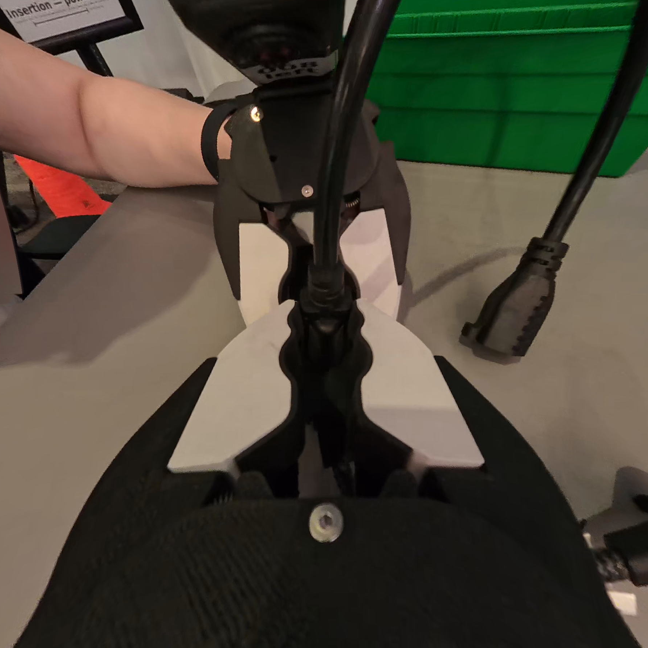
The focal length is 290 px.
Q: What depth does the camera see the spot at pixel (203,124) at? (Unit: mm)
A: About 246 millimetres.
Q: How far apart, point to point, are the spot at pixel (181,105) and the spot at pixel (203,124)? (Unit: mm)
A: About 37 millimetres.
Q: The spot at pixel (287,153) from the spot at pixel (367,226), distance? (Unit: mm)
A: About 53 millimetres.
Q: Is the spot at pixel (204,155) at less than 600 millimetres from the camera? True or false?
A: True.
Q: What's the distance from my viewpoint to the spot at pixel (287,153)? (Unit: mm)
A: About 142 millimetres.
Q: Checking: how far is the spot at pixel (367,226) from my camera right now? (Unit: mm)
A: About 149 millimetres.
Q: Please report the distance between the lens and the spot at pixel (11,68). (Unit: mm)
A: About 250 millimetres.
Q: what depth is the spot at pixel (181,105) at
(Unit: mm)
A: About 259 millimetres.
